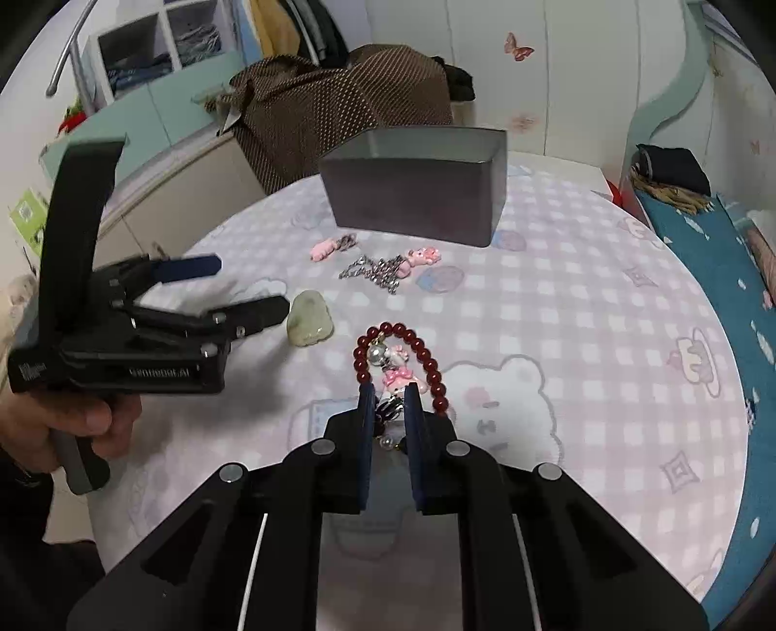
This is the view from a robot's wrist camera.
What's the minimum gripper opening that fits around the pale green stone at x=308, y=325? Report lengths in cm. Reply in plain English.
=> The pale green stone at x=308, y=325 is approximately 2.9cm in width.
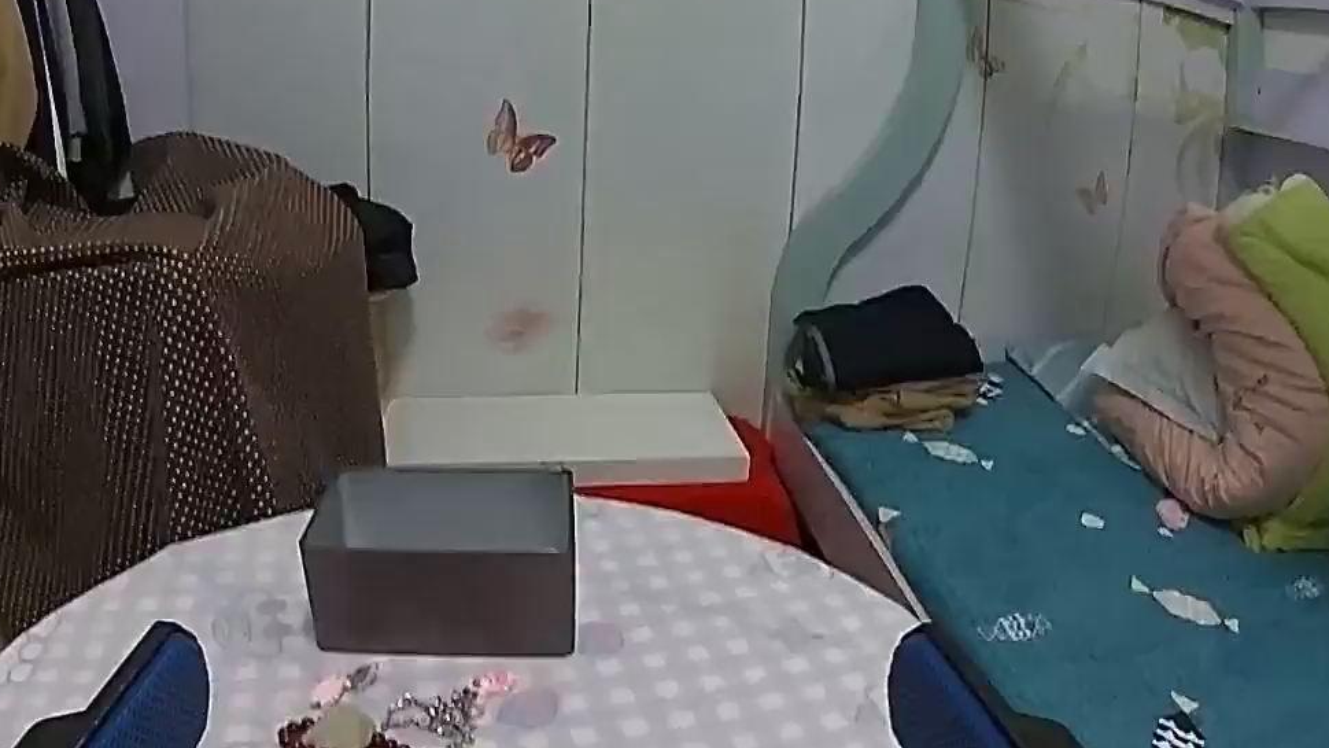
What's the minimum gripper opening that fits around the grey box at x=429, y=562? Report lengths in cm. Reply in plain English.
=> The grey box at x=429, y=562 is approximately 14.1cm in width.
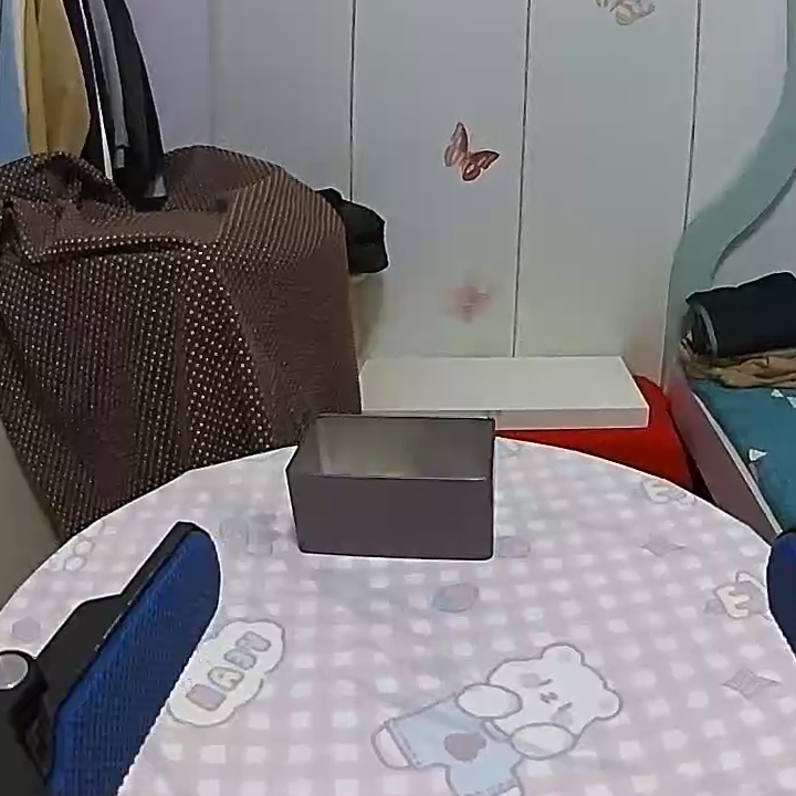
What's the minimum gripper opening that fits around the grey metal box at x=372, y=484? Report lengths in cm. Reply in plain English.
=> The grey metal box at x=372, y=484 is approximately 14.1cm in width.
